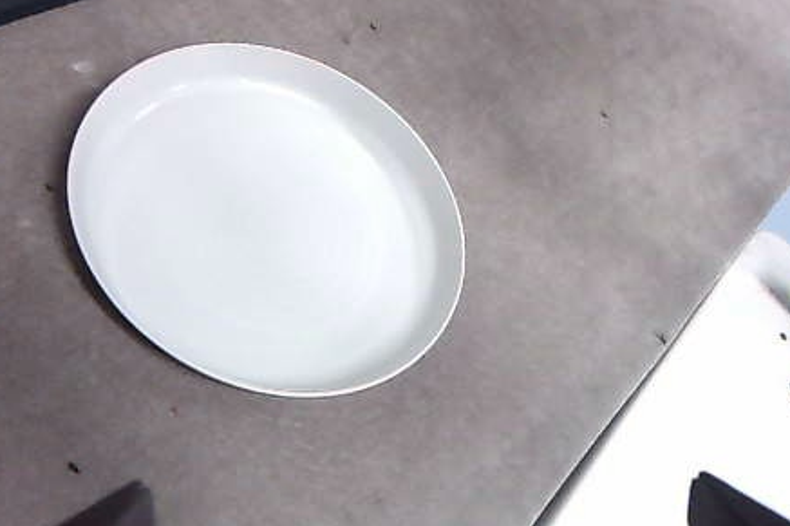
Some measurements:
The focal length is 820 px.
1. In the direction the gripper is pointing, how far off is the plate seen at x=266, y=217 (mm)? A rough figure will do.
279mm.
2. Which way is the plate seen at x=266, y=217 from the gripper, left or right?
Left.
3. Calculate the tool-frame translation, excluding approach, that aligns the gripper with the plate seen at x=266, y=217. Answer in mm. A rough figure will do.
77mm to the left; 29mm down.
